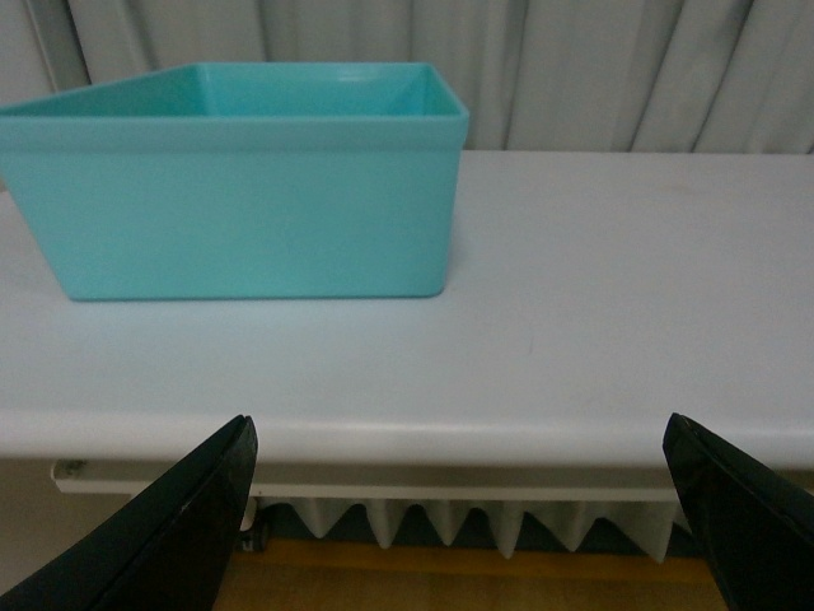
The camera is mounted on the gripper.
Which side of the fingers is the bin at x=256, y=217 on, and how far over? Reply in plain English.
0.09 meters to the left to line up with the bin at x=256, y=217.
tcp to the bin at x=256, y=217 along the approach axis, how far
Tell me briefly.
Around 0.20 meters to go.
